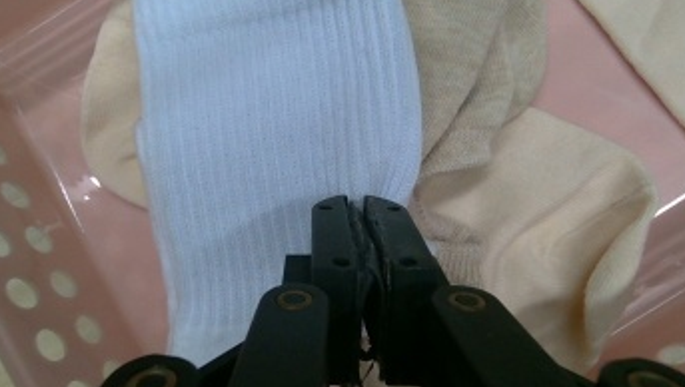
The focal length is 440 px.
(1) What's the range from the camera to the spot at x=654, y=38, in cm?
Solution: 14.6cm
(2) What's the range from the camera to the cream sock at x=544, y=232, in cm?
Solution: 13.5cm
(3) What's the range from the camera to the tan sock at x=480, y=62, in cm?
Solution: 11.9cm
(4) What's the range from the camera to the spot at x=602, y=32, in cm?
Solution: 14.8cm
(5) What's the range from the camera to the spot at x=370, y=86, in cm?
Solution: 11.1cm
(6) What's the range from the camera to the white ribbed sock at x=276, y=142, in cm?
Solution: 11.4cm
